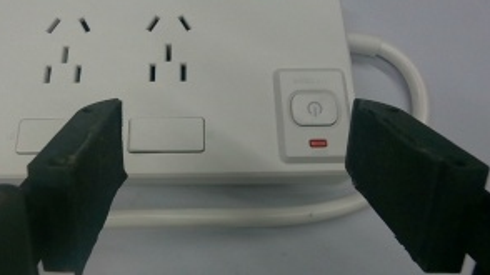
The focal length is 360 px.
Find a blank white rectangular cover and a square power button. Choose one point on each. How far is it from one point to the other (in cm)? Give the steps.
Blank white rectangular cover: at (167, 134), depth ~ 14.1 cm
Square power button: at (312, 107), depth ~ 14.1 cm
Difference across the image ~ 5.7 cm
Depth difference = 14.1 - 14.1 = 0.0 cm
Straight-line distance = sqrt(difference across the image**2 + depth difference**2) = sqrt(5.7**2 + 0.0**2) = 5.7 cm
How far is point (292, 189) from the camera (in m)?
0.157
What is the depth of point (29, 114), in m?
0.147
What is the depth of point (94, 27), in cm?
15.9
